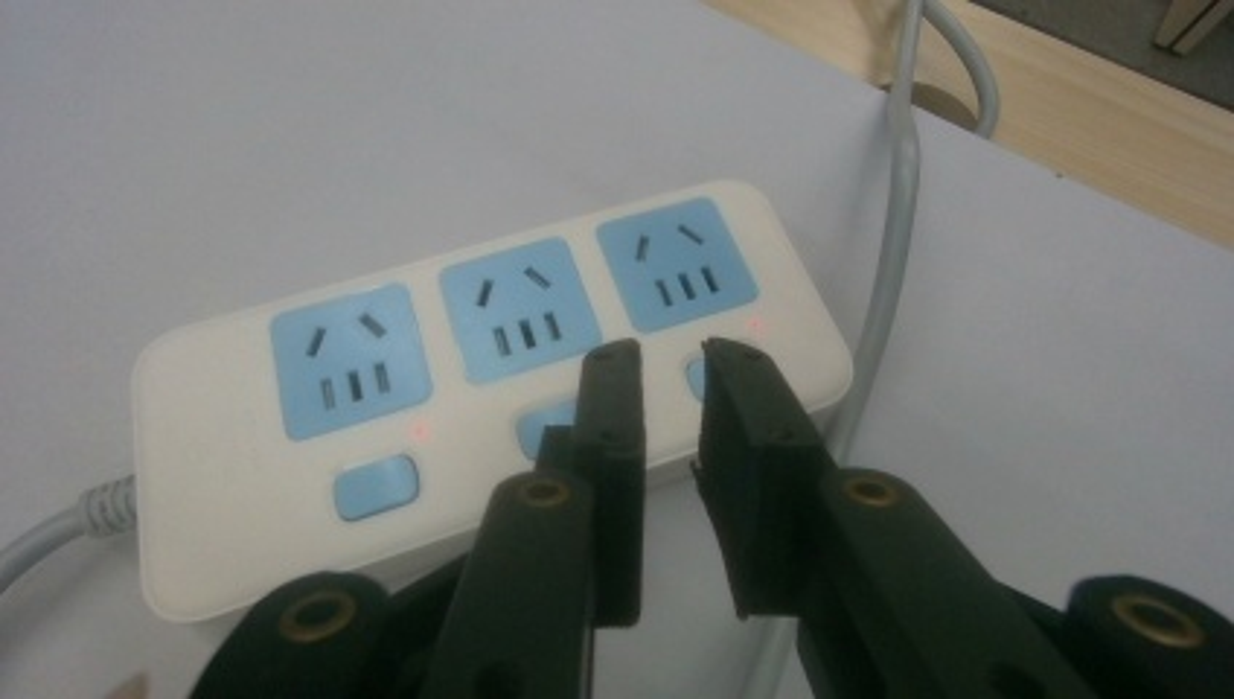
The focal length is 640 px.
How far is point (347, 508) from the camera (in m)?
0.14
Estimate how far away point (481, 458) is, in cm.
14.2
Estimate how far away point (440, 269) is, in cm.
16.1
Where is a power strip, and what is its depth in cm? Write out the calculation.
Position in the image: (344, 406)
Edges: (138, 492), (819, 302)
Size in the image = √((819 − 138)² + (492 − 302)²) = 707 px
Actual size ≈ 16.4 cm
Distance = focal length × actual size / size in the image = 640 × 16.4 / 707 = 14.8 cm
